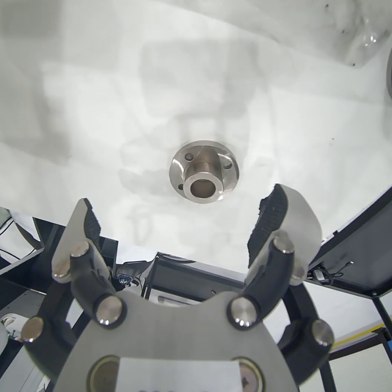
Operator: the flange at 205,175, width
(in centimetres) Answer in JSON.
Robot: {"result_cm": 5.7}
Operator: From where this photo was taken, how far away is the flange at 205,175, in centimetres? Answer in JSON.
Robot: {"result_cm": 12.5}
